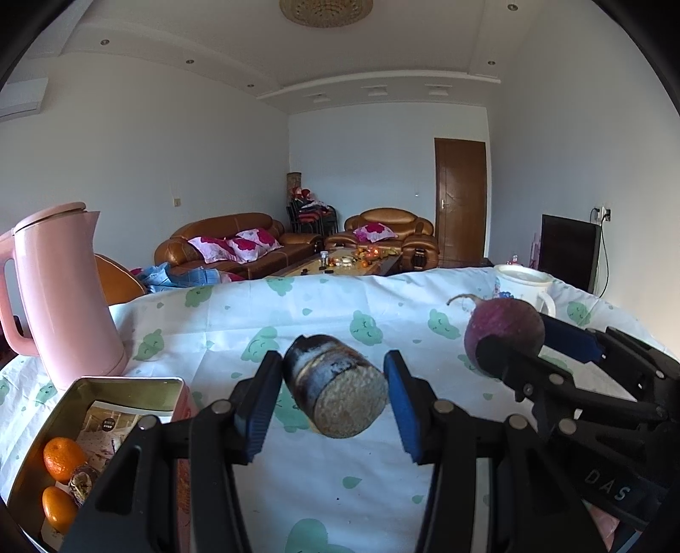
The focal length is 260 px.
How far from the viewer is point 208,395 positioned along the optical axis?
234 millimetres

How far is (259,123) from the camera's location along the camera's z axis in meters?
3.421

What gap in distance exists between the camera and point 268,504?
0.422ft

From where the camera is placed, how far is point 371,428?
20.1 cm

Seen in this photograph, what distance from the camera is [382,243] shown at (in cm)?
319.1

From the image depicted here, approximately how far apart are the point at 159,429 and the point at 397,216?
12.922 feet

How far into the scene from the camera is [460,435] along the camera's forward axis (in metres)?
0.061

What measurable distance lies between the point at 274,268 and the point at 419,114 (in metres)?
3.483

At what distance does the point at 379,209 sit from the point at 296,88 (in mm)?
2345

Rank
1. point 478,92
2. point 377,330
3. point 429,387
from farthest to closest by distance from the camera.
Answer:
point 478,92
point 377,330
point 429,387

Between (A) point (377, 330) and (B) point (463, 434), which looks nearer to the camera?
(B) point (463, 434)

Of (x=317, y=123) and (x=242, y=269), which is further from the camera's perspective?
(x=317, y=123)

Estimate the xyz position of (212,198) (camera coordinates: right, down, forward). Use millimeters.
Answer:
(-1506, -1165, 2867)

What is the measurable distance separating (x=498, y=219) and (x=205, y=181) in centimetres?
413.7

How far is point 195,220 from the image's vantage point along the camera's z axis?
267.1 centimetres

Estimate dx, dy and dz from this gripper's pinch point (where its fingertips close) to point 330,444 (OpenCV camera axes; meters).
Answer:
(-0.001, 0.090, 0.054)

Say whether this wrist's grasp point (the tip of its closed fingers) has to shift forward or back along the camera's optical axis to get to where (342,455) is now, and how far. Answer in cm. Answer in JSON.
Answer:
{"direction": "forward", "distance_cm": 4.3}

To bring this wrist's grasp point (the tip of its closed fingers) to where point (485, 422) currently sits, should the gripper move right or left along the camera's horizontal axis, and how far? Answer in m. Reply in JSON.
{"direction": "right", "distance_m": 0.052}

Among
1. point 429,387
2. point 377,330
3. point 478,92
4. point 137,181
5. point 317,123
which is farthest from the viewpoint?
point 317,123

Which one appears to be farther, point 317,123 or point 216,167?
point 317,123

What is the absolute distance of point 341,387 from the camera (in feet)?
0.310

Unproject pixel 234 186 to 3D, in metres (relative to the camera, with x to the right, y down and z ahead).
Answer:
(-1.347, -1.430, 3.197)

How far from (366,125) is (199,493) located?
472.9cm

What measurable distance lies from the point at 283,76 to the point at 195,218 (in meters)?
2.361

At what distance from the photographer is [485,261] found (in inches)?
147.78

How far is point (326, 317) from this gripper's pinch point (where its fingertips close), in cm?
24.4

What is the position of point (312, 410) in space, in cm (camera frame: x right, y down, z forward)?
(-0.8, 4.7, 9.4)
